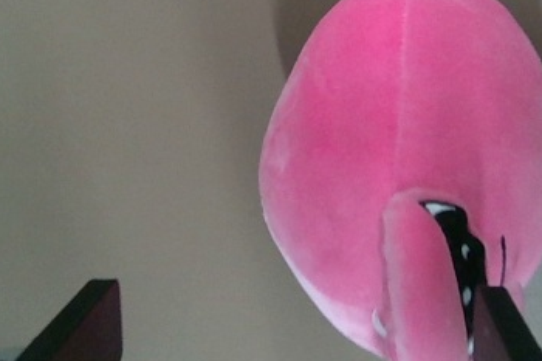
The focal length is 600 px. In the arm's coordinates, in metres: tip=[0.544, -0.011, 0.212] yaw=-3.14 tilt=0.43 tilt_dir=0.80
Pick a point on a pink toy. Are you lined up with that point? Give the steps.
Pink toy: pixel (412, 151)
Going straight down, the gripper lands at: (358, 203)
Error right in the image ≈ 0.018 m
Error up in the image ≈ 0.022 m
Image right, in the arm's axes = (cos(yaw), sin(yaw)) = (cos(-3.14), sin(-3.14)) = (-1.000, -0.002)
Image up, in the arm's axes = (-sin(yaw), cos(yaw)) = (0.002, -1.000)
Move = error right · image right + error up · image up = 0.018 · (-1.000, -0.002) + 0.022 · (0.002, -1.000) = (-0.018, -0.022) m
Target = tip + move = (0.544, -0.011) + (-0.018, -0.022) = (0.526, -0.033) m
Length of the move = √((-0.018)² + (-0.022)²) = 0.028 m
Lined up (within 0.02 m)? 0.028 ≥ 0.02, so no
